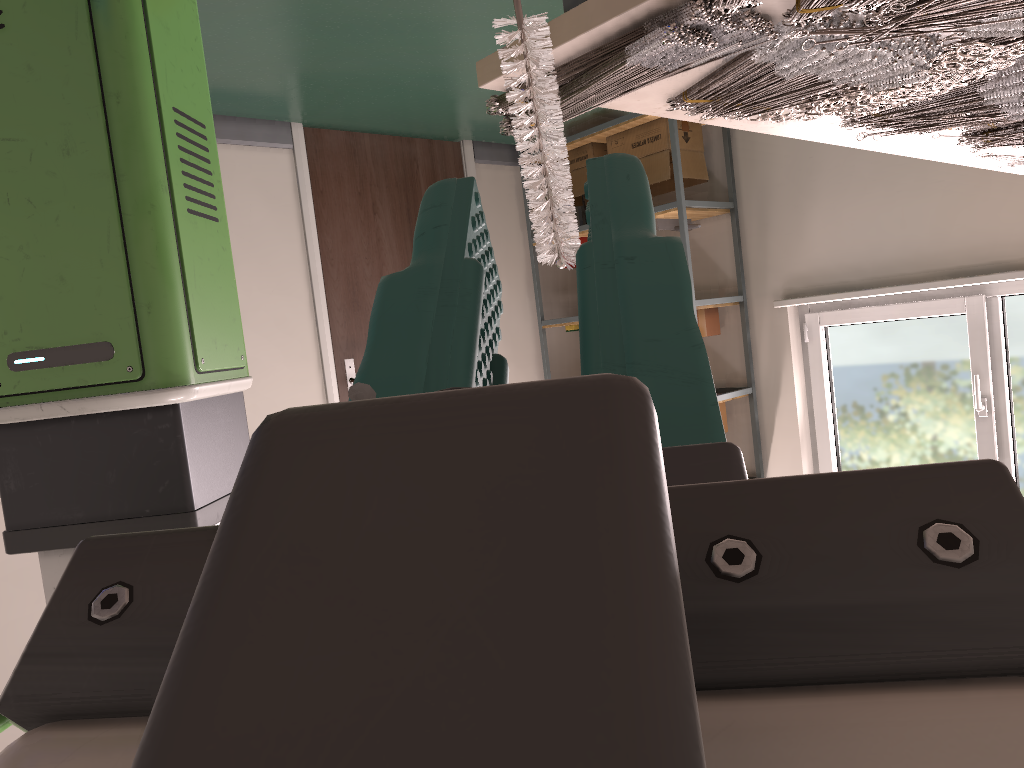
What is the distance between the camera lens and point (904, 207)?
2801 mm

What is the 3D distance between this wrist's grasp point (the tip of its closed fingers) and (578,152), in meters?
3.505

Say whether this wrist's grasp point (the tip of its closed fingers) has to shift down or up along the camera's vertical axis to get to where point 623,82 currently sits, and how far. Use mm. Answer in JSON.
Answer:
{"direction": "up", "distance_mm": 188}

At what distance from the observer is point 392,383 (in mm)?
107

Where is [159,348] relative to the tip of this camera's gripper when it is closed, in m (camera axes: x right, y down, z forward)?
(-0.296, 0.002, 0.477)

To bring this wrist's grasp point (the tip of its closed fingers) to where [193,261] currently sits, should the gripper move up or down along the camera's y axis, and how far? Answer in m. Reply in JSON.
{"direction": "up", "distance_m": 0.076}

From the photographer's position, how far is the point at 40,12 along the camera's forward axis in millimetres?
613

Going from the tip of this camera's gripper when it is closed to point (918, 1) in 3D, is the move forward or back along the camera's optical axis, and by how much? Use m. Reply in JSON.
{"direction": "forward", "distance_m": 0.341}

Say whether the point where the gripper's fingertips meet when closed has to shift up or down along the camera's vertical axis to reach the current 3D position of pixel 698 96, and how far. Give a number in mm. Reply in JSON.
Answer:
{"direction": "up", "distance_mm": 217}

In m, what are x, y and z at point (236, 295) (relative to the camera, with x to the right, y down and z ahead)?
(-0.271, -0.087, 0.755)

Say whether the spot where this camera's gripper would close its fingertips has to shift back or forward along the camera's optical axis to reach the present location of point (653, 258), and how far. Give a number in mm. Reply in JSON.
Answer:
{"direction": "back", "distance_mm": 39}

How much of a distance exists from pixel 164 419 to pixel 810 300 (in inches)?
112.08

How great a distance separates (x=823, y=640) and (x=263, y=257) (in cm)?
301.8

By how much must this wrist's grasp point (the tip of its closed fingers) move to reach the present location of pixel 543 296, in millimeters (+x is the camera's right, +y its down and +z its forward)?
(152, -406, 3679)

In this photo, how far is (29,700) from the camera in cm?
7.1

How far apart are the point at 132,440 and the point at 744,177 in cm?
306.4

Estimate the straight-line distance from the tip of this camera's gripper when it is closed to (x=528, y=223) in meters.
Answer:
3.614

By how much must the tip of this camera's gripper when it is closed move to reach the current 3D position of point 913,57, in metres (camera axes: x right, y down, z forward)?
(0.302, -0.219, 0.433)

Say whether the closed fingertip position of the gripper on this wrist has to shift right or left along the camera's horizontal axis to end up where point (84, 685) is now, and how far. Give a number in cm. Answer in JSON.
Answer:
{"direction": "left", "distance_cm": 4.5}

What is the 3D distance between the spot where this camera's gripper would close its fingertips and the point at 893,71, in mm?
570
